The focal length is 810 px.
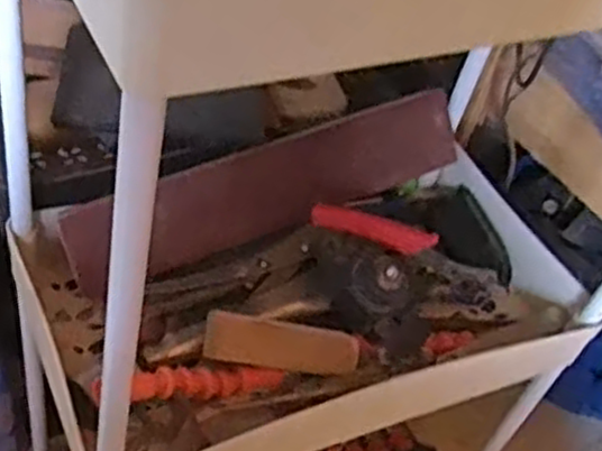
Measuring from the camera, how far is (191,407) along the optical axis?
1.426 ft

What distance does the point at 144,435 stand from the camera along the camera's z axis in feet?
1.407

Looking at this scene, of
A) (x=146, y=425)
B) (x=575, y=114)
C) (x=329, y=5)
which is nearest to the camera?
(x=329, y=5)

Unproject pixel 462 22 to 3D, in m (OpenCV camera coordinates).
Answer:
(0.047, -0.060, 0.248)

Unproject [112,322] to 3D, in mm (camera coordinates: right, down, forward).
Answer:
(-66, 34, 278)

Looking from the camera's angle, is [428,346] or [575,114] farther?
[575,114]

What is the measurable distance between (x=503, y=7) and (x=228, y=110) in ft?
0.894

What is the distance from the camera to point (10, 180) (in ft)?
1.394

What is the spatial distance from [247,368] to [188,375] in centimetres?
3.7

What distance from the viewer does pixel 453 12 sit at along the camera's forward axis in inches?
9.59

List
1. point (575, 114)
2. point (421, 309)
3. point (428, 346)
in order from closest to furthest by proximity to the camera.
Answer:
point (428, 346)
point (421, 309)
point (575, 114)

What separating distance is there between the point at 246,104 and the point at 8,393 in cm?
28.8

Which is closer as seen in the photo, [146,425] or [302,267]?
[146,425]

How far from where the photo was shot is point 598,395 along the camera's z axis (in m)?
0.776

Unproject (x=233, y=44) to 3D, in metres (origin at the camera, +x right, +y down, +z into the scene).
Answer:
(-0.018, -0.047, 0.209)

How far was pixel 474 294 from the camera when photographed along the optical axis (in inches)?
20.80

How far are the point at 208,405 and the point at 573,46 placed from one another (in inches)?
13.62

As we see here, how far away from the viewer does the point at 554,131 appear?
64.5 cm

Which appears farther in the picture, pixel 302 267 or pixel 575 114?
pixel 575 114

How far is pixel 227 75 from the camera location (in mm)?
215

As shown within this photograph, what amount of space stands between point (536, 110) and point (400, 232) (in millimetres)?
210

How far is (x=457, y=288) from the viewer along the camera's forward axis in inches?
20.65

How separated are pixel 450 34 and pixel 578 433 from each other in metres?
0.636
